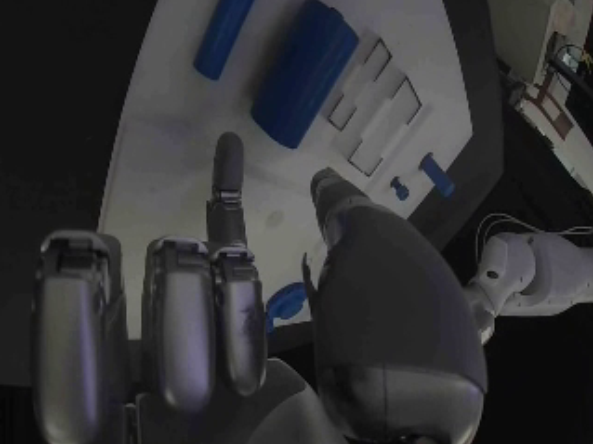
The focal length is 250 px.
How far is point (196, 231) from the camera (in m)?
0.179
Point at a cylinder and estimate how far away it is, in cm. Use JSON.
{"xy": [305, 65], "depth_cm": 10.9}
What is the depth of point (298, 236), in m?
0.238
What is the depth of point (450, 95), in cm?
20.8
